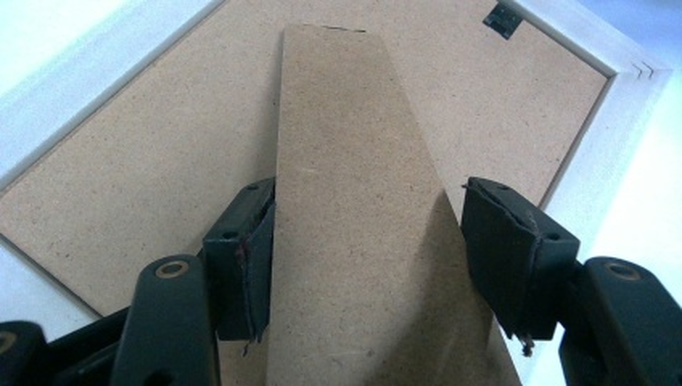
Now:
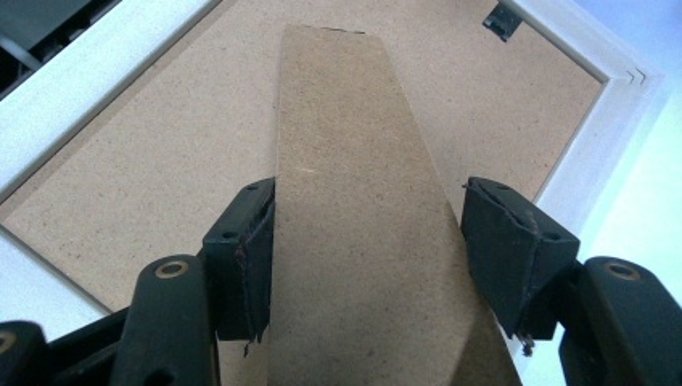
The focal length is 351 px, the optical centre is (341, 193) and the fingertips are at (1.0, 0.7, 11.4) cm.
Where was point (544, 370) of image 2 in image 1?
[544, 369]
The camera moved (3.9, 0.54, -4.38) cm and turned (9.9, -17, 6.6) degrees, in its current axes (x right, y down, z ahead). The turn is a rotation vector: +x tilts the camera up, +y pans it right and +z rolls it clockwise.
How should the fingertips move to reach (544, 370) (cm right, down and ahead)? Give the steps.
Same point in image 1: (544, 369)
Lens distortion: small
Corrected for the turn = (544, 369) rotated by (-9.9, 17, -6.6) degrees = (798, 481)
Parallax in x = 798 − 544 = 254 px
Pixels from centre = 798 − 341 = 457 px
Depth = (focal length × move right − pixels from centre × move ahead) ÷ parallax = (351 × 3.9 − 457 × (-4.38)) ÷ 254 = (1368.9 − (-2001.66)) ÷ 254 = 3370.56 ÷ 254 = 13.3 cm
Right of the camera = (x − centre x) × depth ÷ focal length = (544 − 341) × 13.3 ÷ 351 = 7.7 cm
Down from the camera = (y − centre y) × depth ÷ focal length = (370 − 193) × 13.3 ÷ 351 = 6.7 cm
From the fingertips = (right, down, depth) − fingertips = (7.7, 6.7, 13.3) − (1.0, 0.7, 11.4) = (6.7, 6.0, 1.9) cm
If I closed now, would that point be between the fingertips? no
